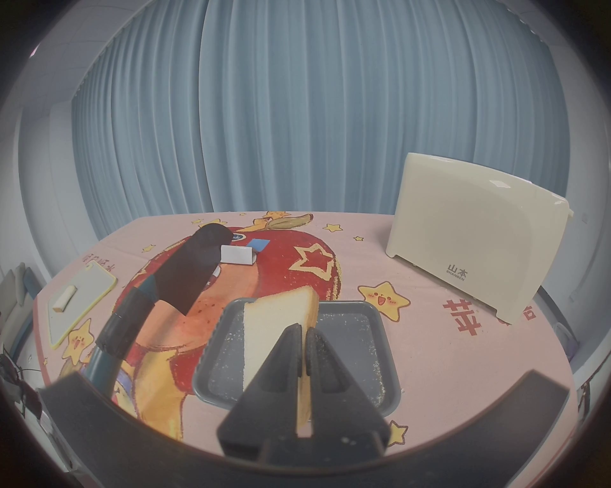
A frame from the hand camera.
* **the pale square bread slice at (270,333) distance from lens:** 9.5 centimeters.
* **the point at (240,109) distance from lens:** 72.2 centimeters.
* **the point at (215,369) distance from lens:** 10.6 centimeters.
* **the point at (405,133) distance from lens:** 70.0 centimeters.
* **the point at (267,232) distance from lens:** 34.3 centimeters.
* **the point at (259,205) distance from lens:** 101.8 centimeters.
